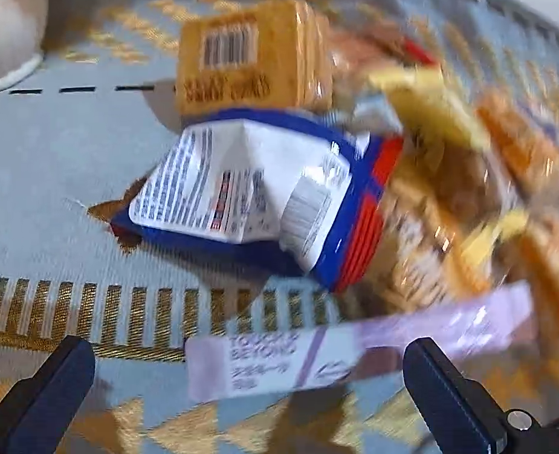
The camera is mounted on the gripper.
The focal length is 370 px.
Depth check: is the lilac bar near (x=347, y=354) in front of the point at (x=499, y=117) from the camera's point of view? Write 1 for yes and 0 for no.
1
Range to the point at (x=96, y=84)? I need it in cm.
Somewhere near 21.2 centimetres.
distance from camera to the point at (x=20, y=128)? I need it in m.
Estimated at 0.178 metres.
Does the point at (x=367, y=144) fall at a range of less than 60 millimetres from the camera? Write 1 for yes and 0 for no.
0
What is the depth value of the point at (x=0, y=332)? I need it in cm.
The camera is 11.4 centimetres from the point at (x=0, y=332).
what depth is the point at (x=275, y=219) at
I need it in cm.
The point at (x=275, y=219) sits about 11.3 centimetres away.
